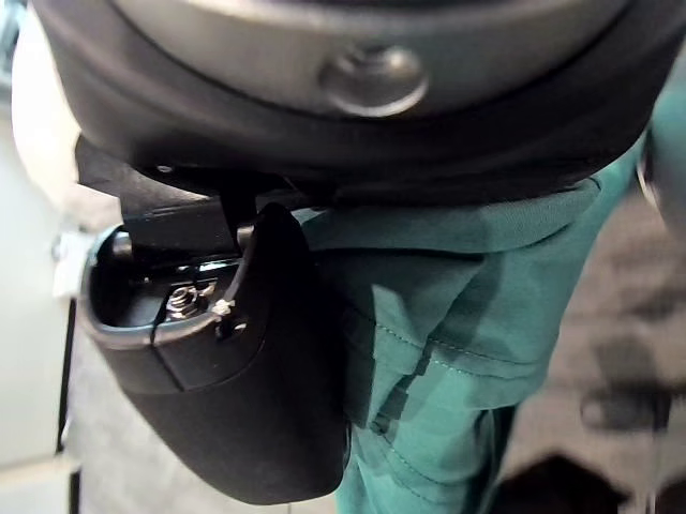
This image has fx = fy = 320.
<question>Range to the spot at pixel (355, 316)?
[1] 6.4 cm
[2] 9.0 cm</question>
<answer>2</answer>
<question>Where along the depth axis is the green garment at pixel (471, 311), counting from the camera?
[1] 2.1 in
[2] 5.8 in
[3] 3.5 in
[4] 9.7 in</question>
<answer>3</answer>
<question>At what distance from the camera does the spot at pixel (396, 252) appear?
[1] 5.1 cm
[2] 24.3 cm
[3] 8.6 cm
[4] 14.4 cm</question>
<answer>3</answer>
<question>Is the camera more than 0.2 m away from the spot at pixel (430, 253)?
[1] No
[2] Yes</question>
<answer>1</answer>
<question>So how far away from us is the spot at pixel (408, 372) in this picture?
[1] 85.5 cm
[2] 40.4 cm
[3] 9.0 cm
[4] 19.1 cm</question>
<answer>3</answer>
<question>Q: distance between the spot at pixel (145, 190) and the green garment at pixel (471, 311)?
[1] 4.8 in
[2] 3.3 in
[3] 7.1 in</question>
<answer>2</answer>
